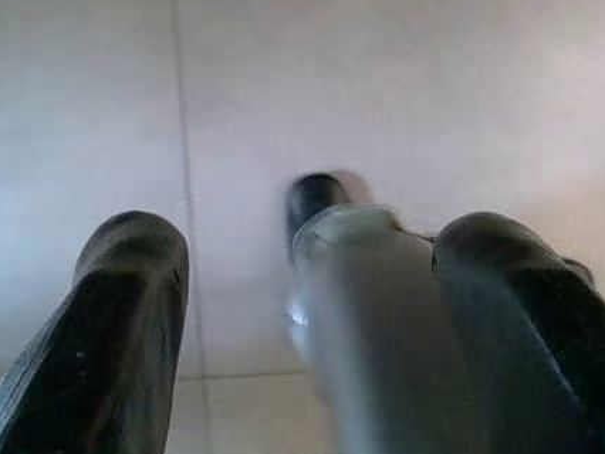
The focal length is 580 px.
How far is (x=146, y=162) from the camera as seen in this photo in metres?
0.619

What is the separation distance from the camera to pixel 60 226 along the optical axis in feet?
2.063

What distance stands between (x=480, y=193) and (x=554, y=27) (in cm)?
18.9

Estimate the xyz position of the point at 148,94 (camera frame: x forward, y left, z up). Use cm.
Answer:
(60.8, 16.5, 14.2)

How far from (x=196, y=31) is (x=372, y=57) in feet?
0.614

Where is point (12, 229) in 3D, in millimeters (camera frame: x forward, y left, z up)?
(628, 324, -2)

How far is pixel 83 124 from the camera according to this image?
610mm

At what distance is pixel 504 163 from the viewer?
63.7cm

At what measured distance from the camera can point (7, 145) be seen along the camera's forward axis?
612 millimetres

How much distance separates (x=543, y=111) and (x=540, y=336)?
0.620 m

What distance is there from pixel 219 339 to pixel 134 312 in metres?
0.610

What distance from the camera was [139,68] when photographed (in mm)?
603

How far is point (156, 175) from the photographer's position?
2.042 feet

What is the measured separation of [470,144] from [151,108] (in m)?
0.346

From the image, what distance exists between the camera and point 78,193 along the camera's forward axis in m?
0.623

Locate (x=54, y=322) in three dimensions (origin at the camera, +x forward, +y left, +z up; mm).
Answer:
(68, 30, -11)

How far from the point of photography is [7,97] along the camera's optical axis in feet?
1.979

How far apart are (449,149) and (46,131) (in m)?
0.437
